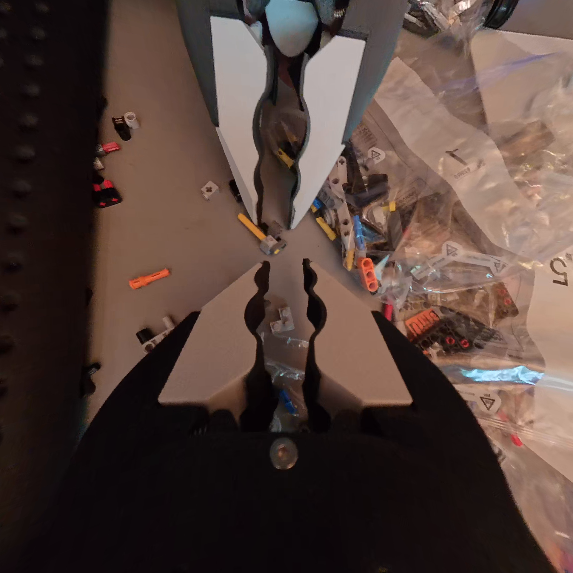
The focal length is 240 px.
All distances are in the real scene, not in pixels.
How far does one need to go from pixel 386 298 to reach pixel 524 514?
0.535 feet

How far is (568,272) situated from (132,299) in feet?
0.988

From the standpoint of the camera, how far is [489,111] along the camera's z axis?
0.226 metres

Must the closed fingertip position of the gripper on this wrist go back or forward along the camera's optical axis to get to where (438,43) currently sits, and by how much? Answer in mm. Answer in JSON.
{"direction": "forward", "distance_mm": 82}

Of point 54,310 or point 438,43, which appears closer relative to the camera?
point 54,310

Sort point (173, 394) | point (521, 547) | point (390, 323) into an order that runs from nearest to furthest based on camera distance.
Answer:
point (521, 547), point (173, 394), point (390, 323)

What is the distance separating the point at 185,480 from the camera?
0.149 feet

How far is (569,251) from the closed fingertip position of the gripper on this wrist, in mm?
205

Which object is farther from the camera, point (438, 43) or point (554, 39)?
point (554, 39)

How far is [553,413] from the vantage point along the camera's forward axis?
0.478 feet

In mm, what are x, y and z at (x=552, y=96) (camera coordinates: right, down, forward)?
(256, -183, 231)

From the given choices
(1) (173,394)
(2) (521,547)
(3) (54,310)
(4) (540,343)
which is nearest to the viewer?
(2) (521,547)

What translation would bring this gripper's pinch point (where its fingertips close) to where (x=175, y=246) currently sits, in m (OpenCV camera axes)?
(-0.079, -0.014, 0.017)

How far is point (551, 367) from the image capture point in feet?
0.477

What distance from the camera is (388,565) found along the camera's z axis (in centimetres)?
3.7

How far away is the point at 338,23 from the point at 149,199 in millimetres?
149

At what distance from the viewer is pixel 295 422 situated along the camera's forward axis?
0.513 feet

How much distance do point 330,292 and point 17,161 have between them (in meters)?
0.197

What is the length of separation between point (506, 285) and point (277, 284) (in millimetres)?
162

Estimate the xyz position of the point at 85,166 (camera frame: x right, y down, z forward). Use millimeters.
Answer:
(-131, -79, 157)

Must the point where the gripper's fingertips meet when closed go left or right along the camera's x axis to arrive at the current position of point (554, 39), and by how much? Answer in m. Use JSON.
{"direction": "right", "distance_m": 0.286}

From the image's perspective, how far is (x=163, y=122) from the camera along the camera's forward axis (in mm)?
185

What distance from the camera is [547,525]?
0.154 metres

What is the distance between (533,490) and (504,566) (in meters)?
0.204

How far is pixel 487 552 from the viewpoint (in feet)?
0.125

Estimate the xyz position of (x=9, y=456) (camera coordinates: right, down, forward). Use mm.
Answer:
(-135, 83, 117)

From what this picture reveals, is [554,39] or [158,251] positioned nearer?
[158,251]
